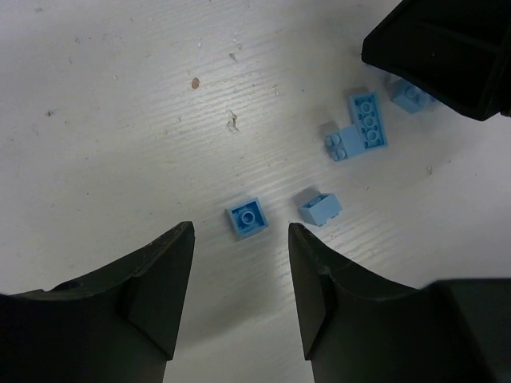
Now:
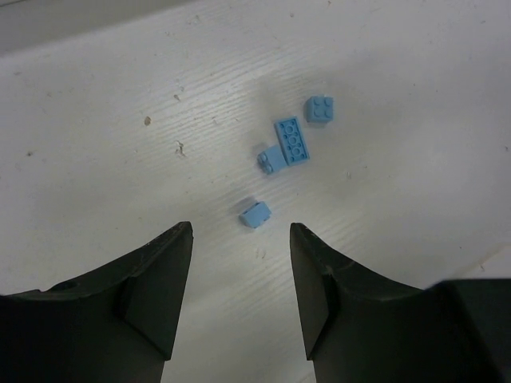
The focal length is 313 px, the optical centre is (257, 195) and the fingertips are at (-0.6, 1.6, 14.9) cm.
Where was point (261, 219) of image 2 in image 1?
[328, 216]
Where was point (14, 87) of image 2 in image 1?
[35, 27]
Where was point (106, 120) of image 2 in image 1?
[145, 78]
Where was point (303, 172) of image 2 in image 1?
[378, 162]
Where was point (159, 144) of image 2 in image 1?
[208, 114]
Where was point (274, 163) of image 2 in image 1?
[349, 148]
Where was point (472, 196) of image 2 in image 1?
out of view
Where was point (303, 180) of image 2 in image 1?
[377, 171]
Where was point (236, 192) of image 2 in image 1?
[297, 180]
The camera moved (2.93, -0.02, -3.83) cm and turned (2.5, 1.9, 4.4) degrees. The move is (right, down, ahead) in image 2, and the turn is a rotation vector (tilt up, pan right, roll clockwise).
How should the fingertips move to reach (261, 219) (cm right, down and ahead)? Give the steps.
Same point in image 1: (328, 216)
Lens distortion: small
Without the rotation = (328, 216) rotated by (-2.5, -1.9, -4.4) degrees = (319, 224)
Shift in x = 319 - 261 = 58 px
Pixels from centre = 319 - 257 = 62 px
Depth = (focal length * move right - pixels from centre * move ahead) / shift = (313 * 2.93 - 62 * (-3.83)) / 58 = (917.09 - (-237.46)) / 58 = 1154.55 / 58 = 19.9 cm
Right of the camera = (x - centre x) * depth / focal length = (261 - 257) * 19.9 / 313 = 0.3 cm
Down from the camera = (y - centre y) * depth / focal length = (219 - 195) * 19.9 / 313 = 1.5 cm
Offset = (right, down, depth) - fingertips = (0.3, 1.5, 19.9) - (-0.6, 1.6, 14.9) = (0.9, -0.1, 5.0) cm
If I closed now, would that point be between the fingertips? no
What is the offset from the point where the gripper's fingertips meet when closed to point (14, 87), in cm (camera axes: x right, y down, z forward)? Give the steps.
Same point in image 1: (35, 27)
Lens distortion: small
Without the rotation = (35, 27) rotated by (-2.5, -1.9, -4.4) degrees = (12, 58)
Shift in y = 58 - 87 = -29 px
Pixels from centre = 58 - 195 = -137 px
Depth = (focal length * move down - pixels from centre * move ahead) / shift = (313 * (-0.02) - (-137) * (-3.83)) / (-29) = (-6.26 - 524.71) / (-29) = -530.97 / (-29) = 18.3 cm
Right of the camera: about -14.4 cm
Down from the camera: about -6.4 cm
Offset = (right, down, depth) - fingertips = (-14.4, -6.4, 18.3) - (-0.6, 1.6, 14.9) = (-13.8, -8.0, 3.4) cm
If I closed now, would that point be between the fingertips? no
